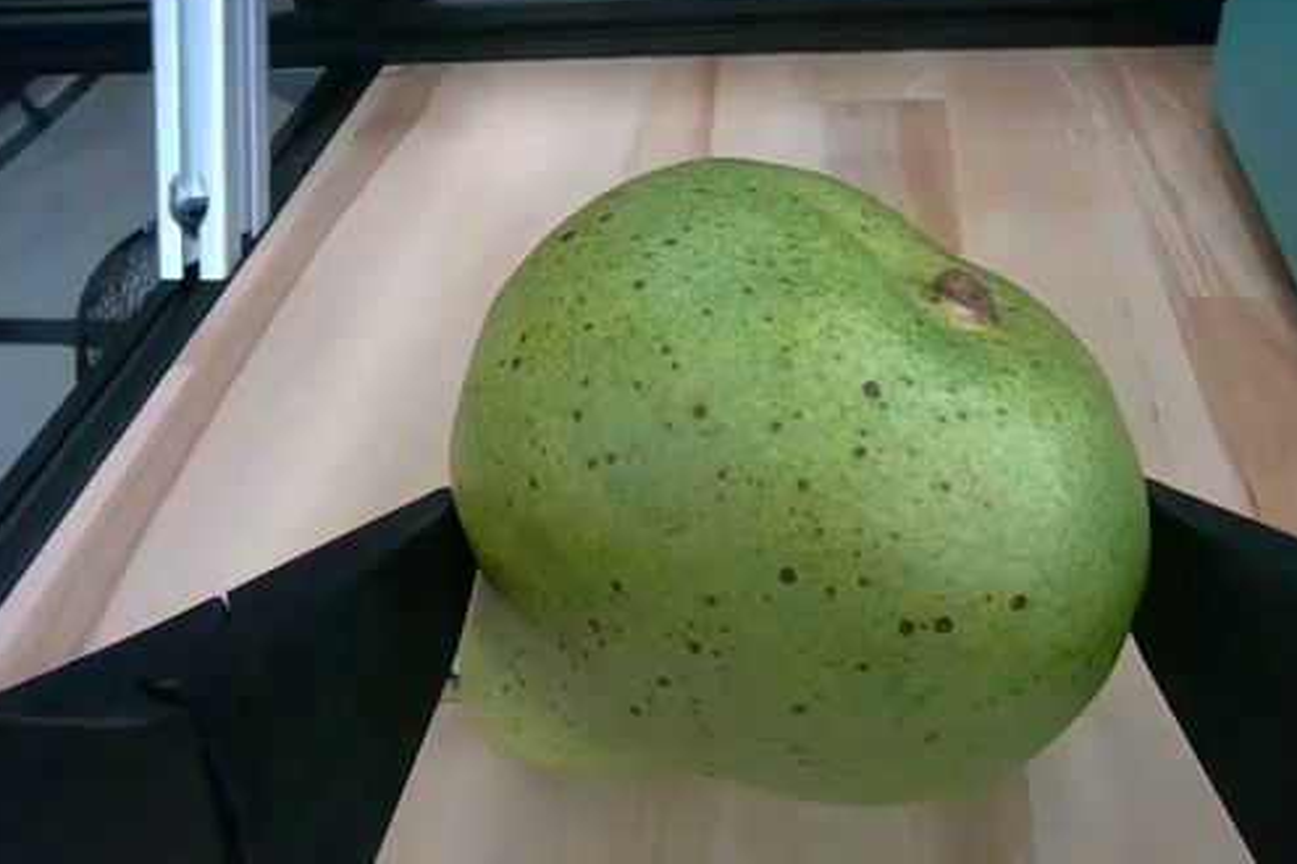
The green speckled pear measures 0.08 m across.
From the viewpoint of this photo, the green speckled pear is 0.08 m away.
